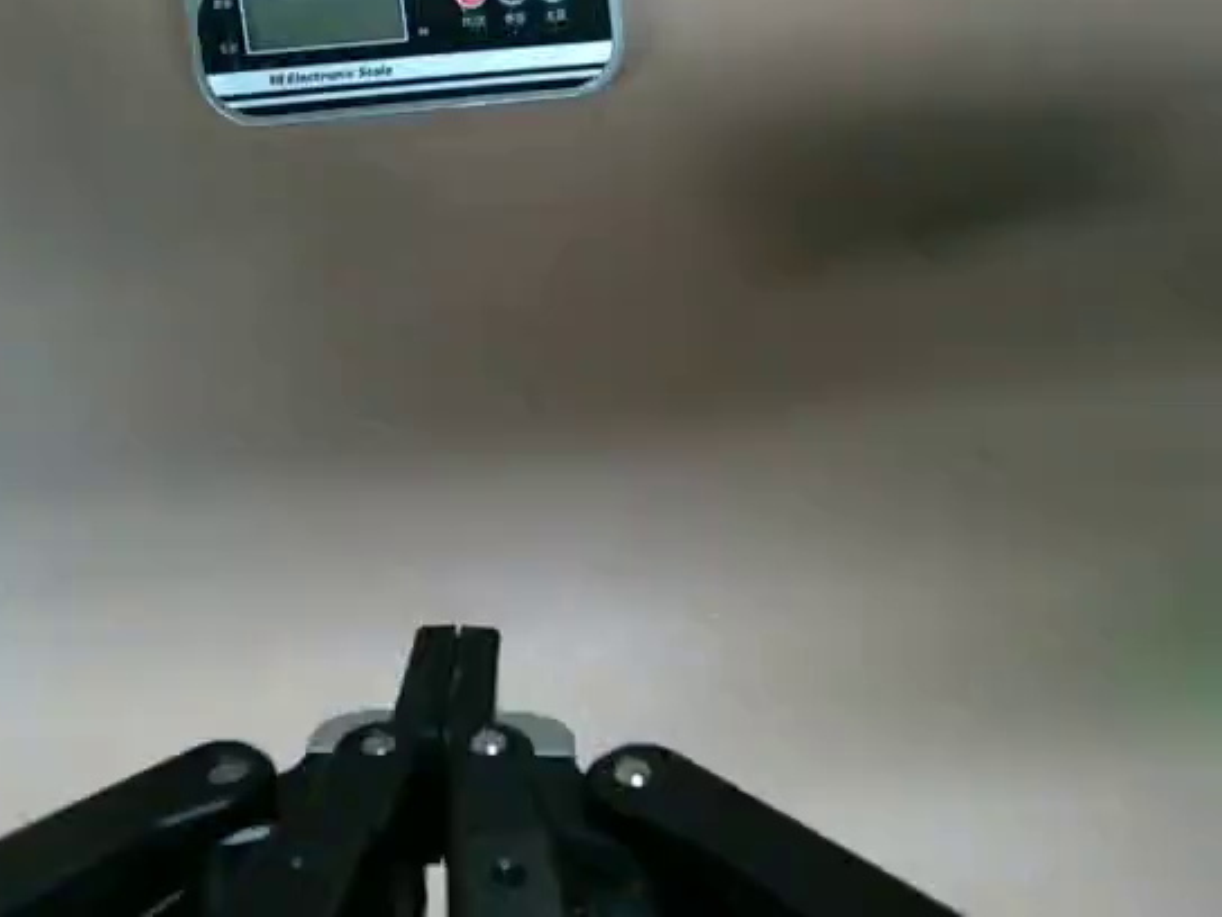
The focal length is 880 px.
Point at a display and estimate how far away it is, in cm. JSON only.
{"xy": [340, 12], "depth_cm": 29.3}
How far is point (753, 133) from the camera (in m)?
0.34
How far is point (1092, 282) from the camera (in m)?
0.36
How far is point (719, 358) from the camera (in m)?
0.34
